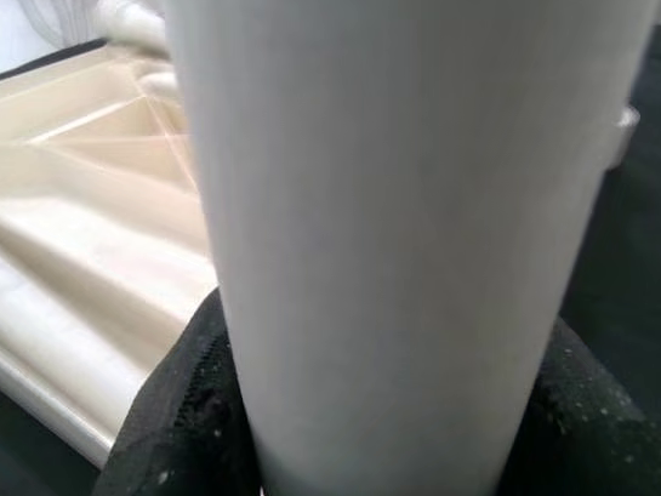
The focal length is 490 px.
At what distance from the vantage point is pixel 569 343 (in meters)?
0.066

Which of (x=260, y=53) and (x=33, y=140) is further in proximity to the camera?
(x=33, y=140)

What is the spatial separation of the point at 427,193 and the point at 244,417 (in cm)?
3.7

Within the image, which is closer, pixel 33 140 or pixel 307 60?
pixel 307 60

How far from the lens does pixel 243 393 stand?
0.199 ft

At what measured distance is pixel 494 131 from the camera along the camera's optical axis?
0.145ft

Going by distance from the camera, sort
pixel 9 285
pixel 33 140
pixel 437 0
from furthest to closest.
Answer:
pixel 33 140, pixel 9 285, pixel 437 0

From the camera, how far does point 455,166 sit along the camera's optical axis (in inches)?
1.80

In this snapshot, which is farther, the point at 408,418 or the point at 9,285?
the point at 9,285

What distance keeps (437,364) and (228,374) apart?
0.090ft

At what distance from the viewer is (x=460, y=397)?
0.053m

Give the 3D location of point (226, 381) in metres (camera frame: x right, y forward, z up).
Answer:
(-0.013, 0.063, -0.017)

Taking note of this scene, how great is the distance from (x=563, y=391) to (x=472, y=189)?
30mm

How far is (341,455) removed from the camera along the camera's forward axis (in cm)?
5.5

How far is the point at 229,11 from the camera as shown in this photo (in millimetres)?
42

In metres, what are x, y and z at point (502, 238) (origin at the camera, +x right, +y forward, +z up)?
(0.018, 0.050, 0.001)

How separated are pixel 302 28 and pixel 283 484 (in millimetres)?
53

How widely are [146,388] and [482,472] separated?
0.043m

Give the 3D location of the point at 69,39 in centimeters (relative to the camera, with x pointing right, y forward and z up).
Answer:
(-26.8, 49.2, 21.4)

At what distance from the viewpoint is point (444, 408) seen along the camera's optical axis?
5.3 centimetres

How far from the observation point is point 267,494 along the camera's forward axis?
2.67 inches

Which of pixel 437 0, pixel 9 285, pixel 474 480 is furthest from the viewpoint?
pixel 9 285
